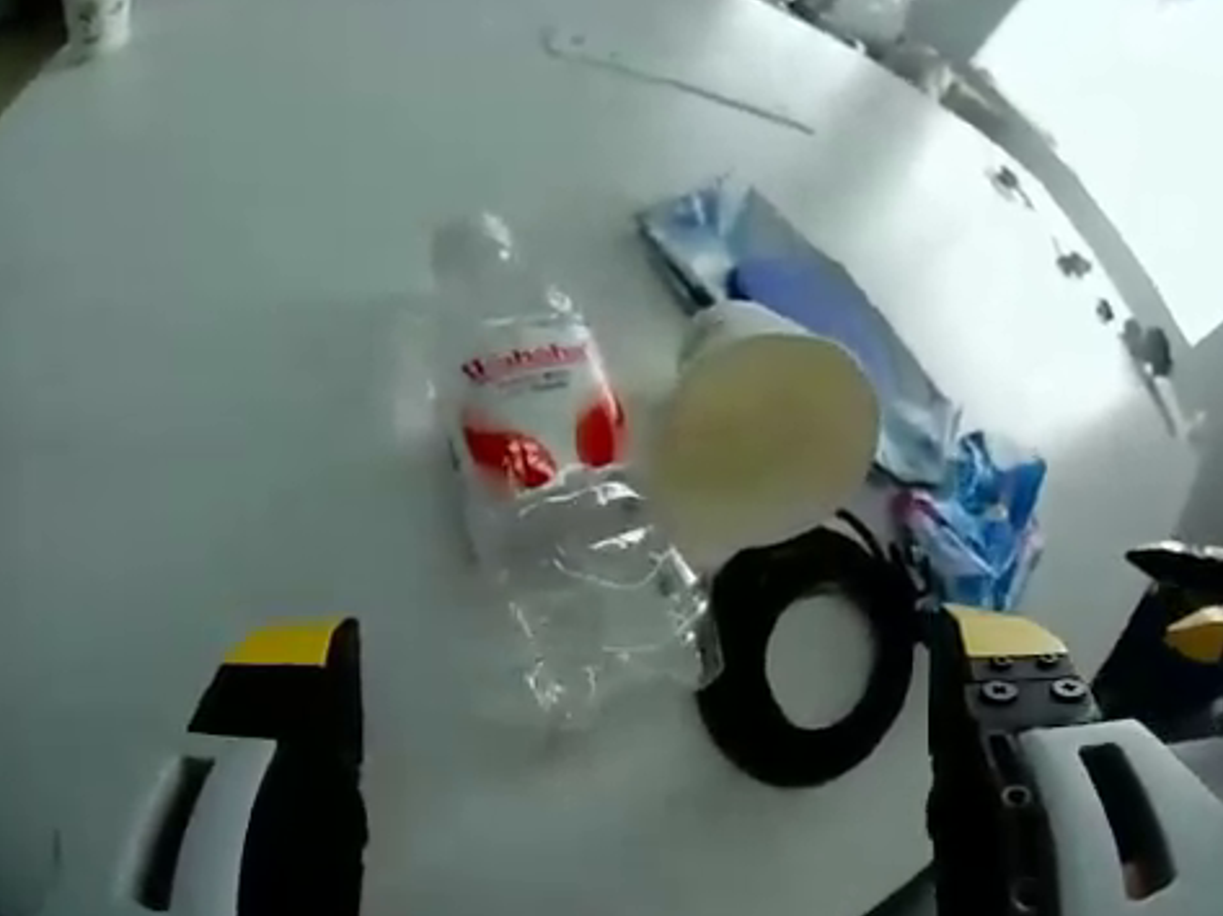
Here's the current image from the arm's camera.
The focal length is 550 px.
[request] How much is the width of the bottle at 562,456?
[reply] ~0.048 m.
[request] How far away from the viewer does the paper cup at 769,430 sit?
[reply] ~0.162 m.
